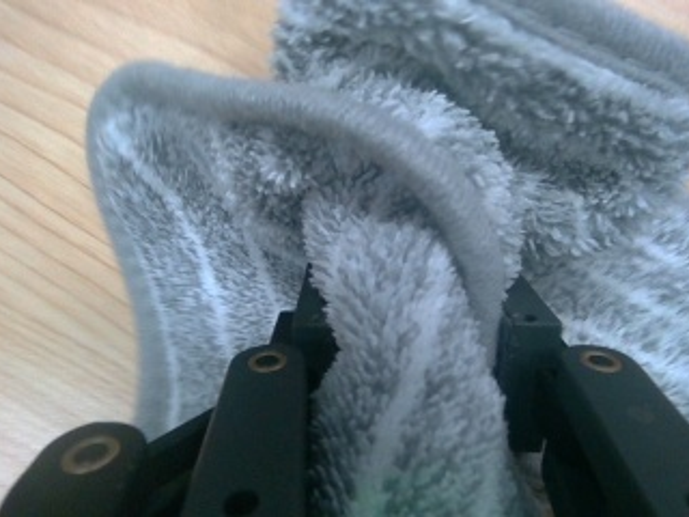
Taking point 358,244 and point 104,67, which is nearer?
point 358,244

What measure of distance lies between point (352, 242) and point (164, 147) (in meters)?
0.043

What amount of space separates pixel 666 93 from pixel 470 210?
1.49 inches

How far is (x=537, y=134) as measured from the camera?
0.080m

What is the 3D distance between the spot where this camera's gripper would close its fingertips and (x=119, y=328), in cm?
7.1

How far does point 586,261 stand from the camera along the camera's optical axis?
8.8cm

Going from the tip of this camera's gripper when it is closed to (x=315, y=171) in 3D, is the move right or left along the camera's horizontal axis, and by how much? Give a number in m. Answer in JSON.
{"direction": "left", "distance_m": 0.018}

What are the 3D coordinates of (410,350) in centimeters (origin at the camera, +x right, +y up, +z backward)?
(1.0, -1.4, -6.9)

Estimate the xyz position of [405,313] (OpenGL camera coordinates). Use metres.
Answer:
(0.009, -0.008, -0.072)

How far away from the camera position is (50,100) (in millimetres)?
137

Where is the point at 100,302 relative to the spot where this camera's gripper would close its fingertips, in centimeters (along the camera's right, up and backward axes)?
(-7.7, -0.5, -1.2)

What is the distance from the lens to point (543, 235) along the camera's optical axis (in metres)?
0.085

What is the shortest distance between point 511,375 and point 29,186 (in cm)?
13.3

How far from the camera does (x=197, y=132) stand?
0.089 m

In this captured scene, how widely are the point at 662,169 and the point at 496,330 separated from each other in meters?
0.040

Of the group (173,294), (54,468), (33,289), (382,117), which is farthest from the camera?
(33,289)

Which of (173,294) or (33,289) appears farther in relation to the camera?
(33,289)

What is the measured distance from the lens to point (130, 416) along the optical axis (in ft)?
0.333

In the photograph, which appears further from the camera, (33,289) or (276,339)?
(33,289)

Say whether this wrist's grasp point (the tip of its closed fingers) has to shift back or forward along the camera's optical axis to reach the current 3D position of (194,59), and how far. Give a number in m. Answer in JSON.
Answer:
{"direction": "forward", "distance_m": 0.024}

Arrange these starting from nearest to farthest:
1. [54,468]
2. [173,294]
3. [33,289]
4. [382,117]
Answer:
[54,468] < [382,117] < [173,294] < [33,289]

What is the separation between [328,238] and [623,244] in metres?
0.056

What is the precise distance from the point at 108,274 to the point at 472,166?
0.320 feet

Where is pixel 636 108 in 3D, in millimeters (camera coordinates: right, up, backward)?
(48, 24, -74)

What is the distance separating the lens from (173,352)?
3.75 inches

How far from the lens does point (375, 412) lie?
0.066 m

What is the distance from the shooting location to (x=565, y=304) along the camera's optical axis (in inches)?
3.58
